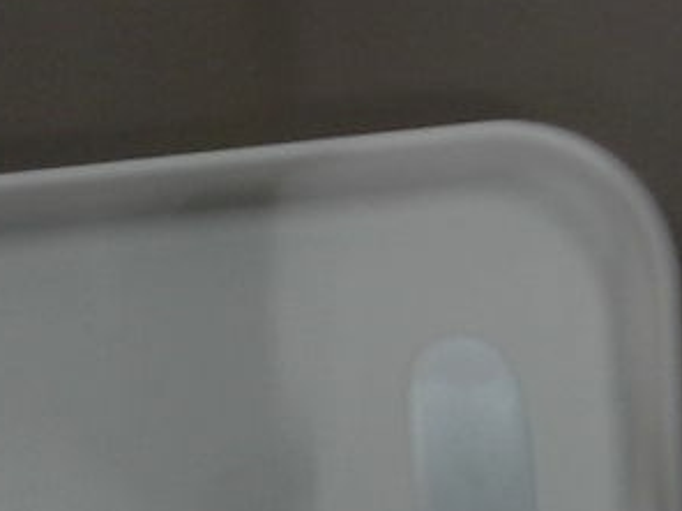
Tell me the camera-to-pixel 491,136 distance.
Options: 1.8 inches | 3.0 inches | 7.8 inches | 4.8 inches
7.8 inches
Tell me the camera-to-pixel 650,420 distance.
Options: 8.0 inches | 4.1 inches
8.0 inches
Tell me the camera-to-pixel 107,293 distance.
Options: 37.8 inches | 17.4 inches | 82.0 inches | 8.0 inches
8.0 inches
